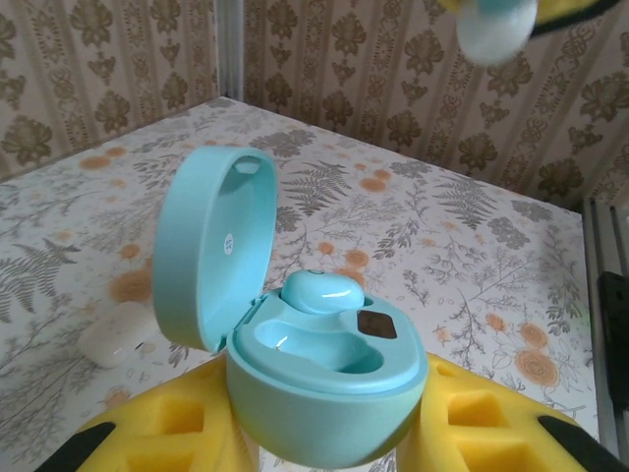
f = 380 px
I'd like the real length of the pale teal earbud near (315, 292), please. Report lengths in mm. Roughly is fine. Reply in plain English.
About 20 mm, I think.
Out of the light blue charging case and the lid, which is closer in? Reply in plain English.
Should be the light blue charging case.
